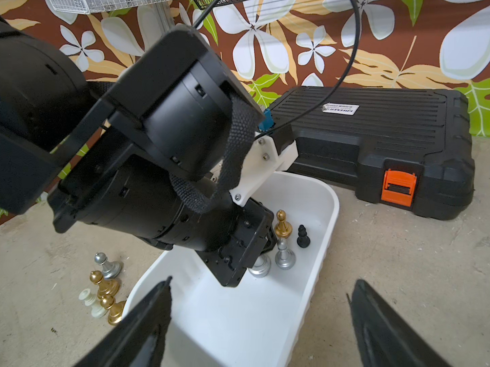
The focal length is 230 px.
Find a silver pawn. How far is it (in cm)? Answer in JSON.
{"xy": [110, 267], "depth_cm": 32.3}
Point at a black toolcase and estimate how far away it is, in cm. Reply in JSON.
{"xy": [395, 150], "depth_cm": 31.2}
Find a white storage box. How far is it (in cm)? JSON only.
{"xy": [232, 326], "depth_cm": 24.6}
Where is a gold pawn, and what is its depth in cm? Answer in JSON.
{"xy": [282, 228], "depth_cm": 31.9}
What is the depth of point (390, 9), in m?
0.437
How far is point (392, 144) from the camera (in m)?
0.324
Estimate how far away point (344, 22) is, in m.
0.490
